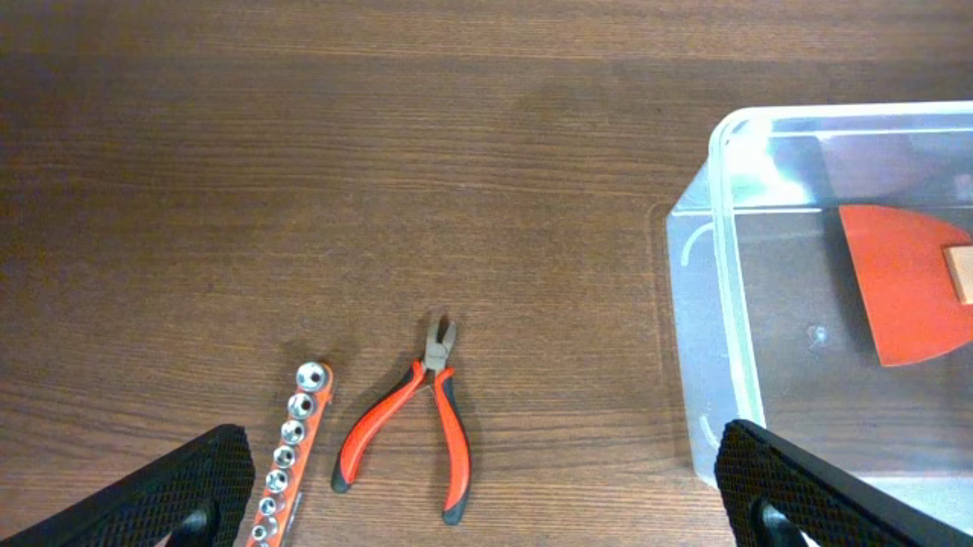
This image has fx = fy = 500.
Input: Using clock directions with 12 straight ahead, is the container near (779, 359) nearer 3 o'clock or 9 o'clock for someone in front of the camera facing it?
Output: 9 o'clock
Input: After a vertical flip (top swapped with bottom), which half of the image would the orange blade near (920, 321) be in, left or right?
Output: right
